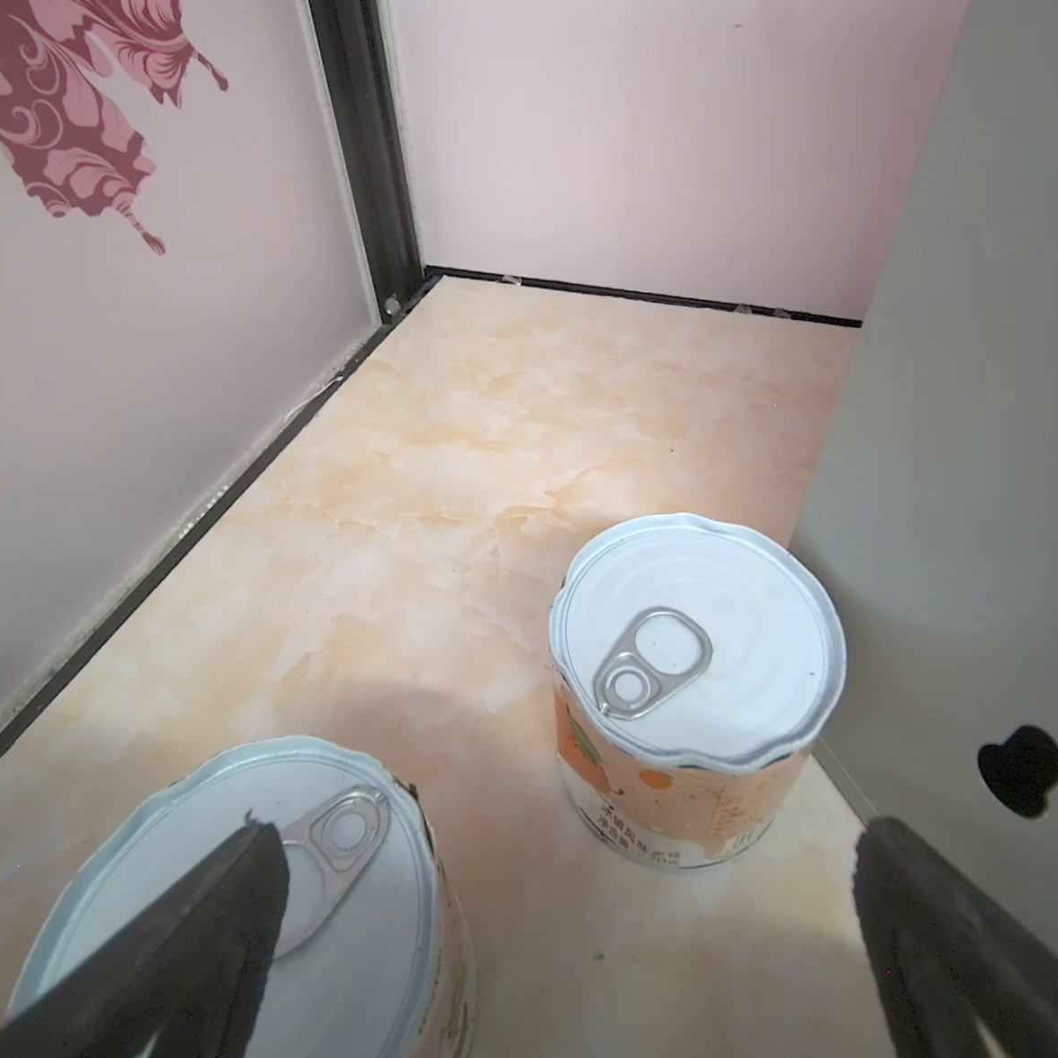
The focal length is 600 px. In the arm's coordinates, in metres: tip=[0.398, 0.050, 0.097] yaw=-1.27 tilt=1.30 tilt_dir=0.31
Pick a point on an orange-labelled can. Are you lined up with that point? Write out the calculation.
Orange-labelled can: at (695, 644)
Spot straight below the gripper: (564, 1002)
Offset right in the image ~ 0.035 m
Offset up in the image ~ 0.058 m
Image right, in the arm's axes = (cos(yaw), sin(yaw)) = (cos(-1.27), sin(-1.27)) = (0.296, -0.955)
Image up, in the arm's axes = (-sin(yaw), cos(yaw)) = (0.955, 0.296)
Move = offset right * image right + offset up * image up = 0.035 * (0.296, -0.955) + 0.058 * (0.955, 0.296) = (0.066, -0.016) m
Goal = tip + move = (0.398, 0.050) + (0.066, -0.016) = (0.464, 0.034) m
Length of the move = sqrt(0.066**2 + (-0.016)**2) = 0.068 m
Lined up (within 0.02 m)? 0.068 >= 0.02, so no
